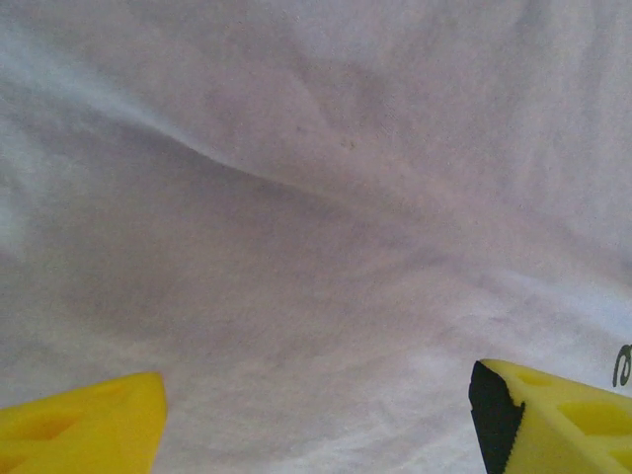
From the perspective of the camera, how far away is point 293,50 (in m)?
0.101

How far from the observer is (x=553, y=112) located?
0.130 m

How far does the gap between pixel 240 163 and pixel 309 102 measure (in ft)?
0.083

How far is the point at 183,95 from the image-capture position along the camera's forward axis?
97 mm

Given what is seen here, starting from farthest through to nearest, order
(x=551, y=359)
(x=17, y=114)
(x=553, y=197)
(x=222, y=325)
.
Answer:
(x=551, y=359), (x=553, y=197), (x=222, y=325), (x=17, y=114)

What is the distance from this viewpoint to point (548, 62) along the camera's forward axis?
0.404 ft

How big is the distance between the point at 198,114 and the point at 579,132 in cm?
12.9

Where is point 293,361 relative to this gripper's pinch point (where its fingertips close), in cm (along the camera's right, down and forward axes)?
(-0.7, 0.8, 4.1)

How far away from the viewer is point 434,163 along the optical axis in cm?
12.4

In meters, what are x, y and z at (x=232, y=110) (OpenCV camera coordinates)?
(-0.021, -0.034, 0.102)

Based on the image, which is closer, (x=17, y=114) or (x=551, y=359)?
(x=17, y=114)

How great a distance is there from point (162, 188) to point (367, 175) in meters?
0.059

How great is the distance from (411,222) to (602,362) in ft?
0.456

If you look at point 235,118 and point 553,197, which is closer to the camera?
point 235,118

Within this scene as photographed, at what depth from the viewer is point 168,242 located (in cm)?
10.8

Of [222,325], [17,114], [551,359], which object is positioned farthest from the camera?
[551,359]

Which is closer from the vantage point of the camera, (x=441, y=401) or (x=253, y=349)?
(x=253, y=349)

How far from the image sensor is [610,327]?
0.587ft

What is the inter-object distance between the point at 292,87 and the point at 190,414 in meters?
0.109

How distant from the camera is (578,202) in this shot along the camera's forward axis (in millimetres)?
147

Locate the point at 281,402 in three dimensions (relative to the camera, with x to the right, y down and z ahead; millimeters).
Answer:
(-10, 59, 139)

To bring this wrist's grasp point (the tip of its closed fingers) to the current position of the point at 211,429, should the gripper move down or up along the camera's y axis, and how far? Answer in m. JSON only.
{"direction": "down", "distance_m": 0.032}

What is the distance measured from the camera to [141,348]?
0.117 metres

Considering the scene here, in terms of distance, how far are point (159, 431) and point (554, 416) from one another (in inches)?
3.27

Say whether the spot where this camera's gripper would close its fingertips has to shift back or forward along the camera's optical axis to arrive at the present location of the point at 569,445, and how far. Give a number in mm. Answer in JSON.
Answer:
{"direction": "back", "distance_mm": 36}

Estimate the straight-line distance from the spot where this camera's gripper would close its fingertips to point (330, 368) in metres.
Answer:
0.048

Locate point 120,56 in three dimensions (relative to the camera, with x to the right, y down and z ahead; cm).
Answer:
(-4.5, -4.3, 9.1)
